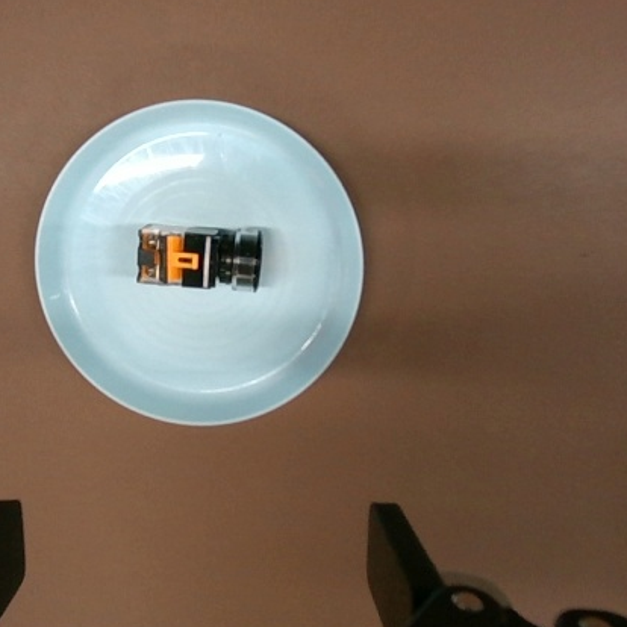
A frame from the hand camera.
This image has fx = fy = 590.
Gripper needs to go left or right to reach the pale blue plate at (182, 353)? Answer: left
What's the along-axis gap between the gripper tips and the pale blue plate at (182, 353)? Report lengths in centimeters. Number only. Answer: 19.8
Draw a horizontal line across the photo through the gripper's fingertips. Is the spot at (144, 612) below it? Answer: yes
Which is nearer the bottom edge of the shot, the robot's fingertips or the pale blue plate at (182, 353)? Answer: the robot's fingertips
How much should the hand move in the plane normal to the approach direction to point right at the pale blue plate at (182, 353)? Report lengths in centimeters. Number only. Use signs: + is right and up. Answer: -2.0, 2.0
